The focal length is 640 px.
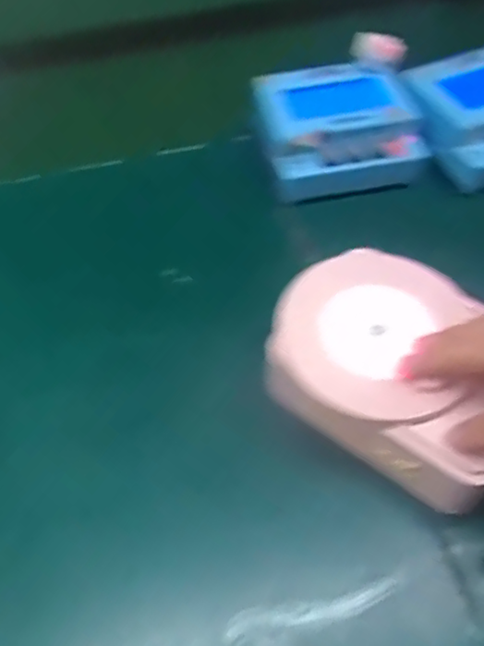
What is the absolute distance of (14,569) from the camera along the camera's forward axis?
60.2cm

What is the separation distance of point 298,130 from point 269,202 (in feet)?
0.180

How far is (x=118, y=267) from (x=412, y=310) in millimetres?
267

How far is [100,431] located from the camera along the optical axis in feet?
1.938

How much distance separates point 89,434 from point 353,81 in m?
0.382

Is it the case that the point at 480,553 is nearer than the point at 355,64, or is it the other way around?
the point at 480,553

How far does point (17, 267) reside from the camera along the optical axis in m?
0.545

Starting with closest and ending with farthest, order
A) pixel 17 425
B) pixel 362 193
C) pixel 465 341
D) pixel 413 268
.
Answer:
1. pixel 465 341
2. pixel 413 268
3. pixel 362 193
4. pixel 17 425

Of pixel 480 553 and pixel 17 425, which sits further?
pixel 17 425

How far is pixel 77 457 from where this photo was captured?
0.597 metres

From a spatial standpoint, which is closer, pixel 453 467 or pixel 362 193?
pixel 453 467

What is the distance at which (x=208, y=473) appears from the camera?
0.590 meters

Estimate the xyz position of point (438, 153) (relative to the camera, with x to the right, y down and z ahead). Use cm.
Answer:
(13.7, -11.9, 44.4)

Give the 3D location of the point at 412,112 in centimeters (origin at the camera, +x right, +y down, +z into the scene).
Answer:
(12.0, -14.8, 44.1)

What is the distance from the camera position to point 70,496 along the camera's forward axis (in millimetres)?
604

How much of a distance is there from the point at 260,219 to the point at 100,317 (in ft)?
0.593

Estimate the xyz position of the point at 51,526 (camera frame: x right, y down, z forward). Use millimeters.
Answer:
(-179, 190, 605)

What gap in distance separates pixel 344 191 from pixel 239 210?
78mm

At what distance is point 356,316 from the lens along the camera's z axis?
34.4 cm

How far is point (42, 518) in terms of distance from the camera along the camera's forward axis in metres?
0.603

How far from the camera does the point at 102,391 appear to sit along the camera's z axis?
1.903ft

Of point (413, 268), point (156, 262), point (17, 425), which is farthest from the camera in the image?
point (17, 425)

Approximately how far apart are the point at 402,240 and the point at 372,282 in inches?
6.22
